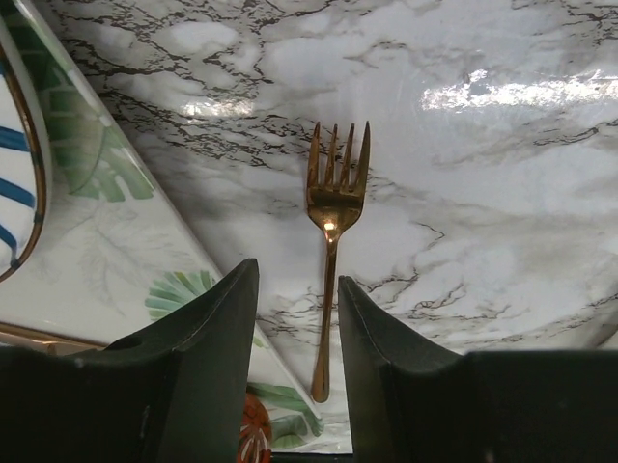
After mirroring the image top-to-bottom, is the striped plate at (29,200) on the left or right side?
left
Would the striped plate at (29,200) mostly fit inside a crop of the image's right half?
no
